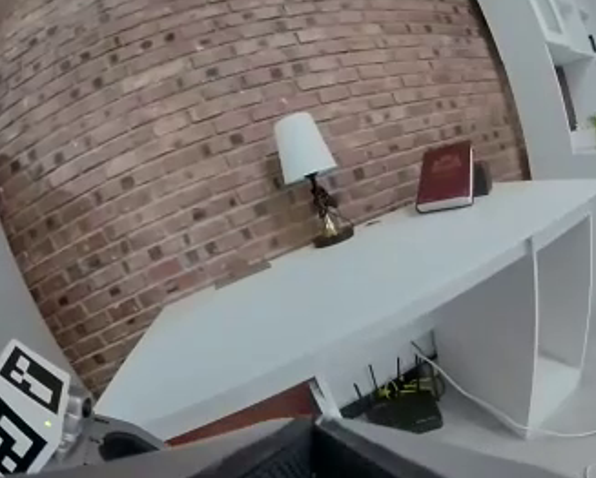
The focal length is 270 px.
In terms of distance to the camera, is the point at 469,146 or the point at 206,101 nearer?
the point at 469,146

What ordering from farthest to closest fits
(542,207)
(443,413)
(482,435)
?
(443,413), (482,435), (542,207)

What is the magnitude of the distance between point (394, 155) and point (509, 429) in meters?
1.070

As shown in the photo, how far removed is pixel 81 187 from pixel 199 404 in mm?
822

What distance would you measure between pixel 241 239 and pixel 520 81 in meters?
1.433

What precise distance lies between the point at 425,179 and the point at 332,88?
0.462 meters

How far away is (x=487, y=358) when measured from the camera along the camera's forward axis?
696 mm

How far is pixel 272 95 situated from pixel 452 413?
1.300 metres

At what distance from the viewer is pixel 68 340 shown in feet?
2.479

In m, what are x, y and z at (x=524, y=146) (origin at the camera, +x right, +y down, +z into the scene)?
(1.183, -0.532, 1.199)

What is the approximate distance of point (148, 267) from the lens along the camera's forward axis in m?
0.821

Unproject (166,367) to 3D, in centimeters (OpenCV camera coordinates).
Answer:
(-21.5, 20.1, 39.4)

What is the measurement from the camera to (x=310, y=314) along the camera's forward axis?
408 millimetres

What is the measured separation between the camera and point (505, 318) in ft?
1.955

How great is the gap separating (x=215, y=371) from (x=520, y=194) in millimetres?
825

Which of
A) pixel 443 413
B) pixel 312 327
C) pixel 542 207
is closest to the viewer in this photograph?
pixel 312 327

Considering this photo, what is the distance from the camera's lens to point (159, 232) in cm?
82.5

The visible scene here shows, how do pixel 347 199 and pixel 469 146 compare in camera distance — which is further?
pixel 347 199

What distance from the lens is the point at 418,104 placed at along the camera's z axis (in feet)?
3.347

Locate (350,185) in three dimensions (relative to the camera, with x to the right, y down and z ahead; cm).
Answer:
(18.5, -19.3, 97.1)

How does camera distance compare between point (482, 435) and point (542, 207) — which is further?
point (482, 435)

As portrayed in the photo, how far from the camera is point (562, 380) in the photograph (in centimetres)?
65.0

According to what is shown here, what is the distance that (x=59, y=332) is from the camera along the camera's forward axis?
2.448 feet
